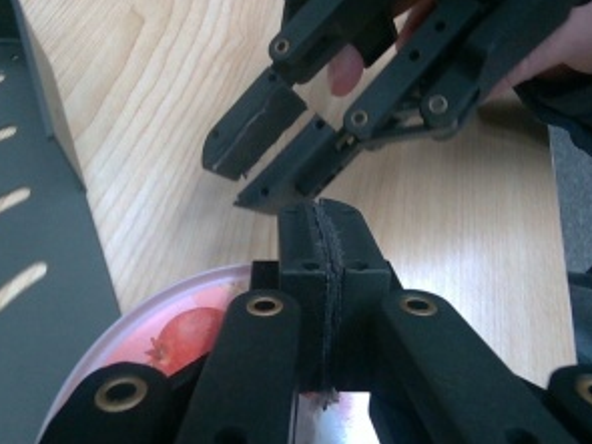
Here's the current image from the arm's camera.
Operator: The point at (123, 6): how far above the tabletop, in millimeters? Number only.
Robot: 0
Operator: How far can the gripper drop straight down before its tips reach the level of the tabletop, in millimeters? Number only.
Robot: 70
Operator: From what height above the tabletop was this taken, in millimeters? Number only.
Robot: 171
